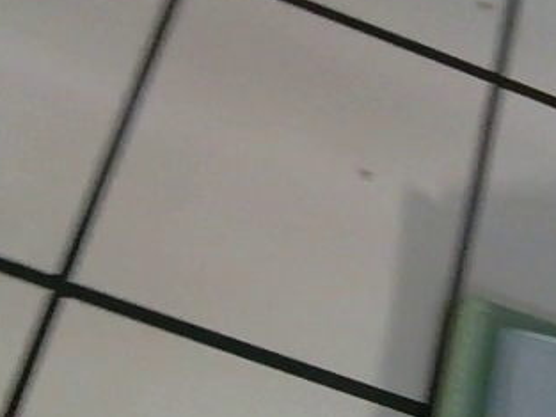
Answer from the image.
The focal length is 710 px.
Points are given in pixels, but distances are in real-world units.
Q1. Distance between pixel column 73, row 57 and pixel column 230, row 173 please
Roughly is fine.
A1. About 0.05 m.

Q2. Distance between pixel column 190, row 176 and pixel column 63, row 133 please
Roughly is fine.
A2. About 0.04 m.

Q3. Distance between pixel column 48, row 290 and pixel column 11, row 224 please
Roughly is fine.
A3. About 0.02 m.

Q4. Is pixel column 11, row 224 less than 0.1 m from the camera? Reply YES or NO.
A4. NO

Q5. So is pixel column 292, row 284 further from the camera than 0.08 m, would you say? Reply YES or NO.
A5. YES

